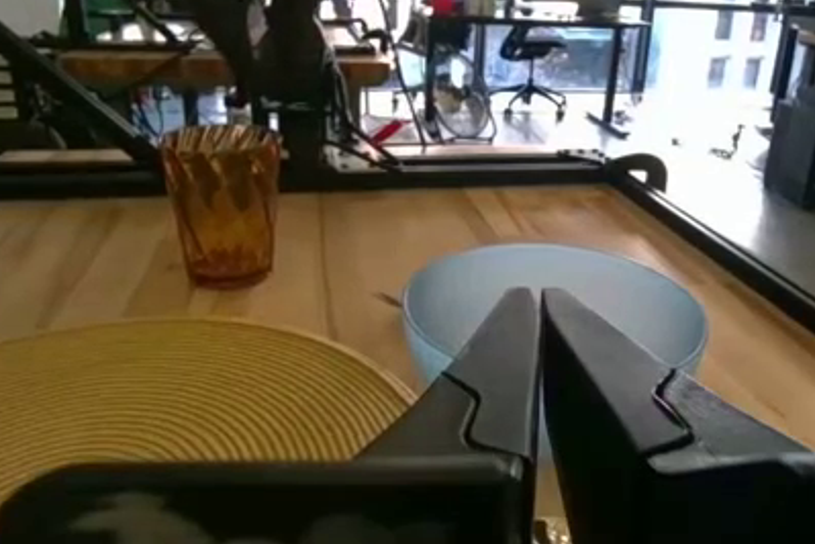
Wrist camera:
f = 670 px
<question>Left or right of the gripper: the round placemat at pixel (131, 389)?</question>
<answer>left</answer>
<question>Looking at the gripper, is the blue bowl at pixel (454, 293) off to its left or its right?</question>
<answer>left</answer>
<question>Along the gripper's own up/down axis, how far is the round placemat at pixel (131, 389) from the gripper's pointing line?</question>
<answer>down: 0.177 meters</answer>
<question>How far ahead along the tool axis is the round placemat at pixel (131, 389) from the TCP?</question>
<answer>0.228 meters</answer>
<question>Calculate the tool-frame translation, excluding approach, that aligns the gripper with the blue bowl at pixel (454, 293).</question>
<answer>left: 0.032 meters, then down: 0.144 meters</answer>
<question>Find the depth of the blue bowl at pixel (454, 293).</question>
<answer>0.429 meters</answer>
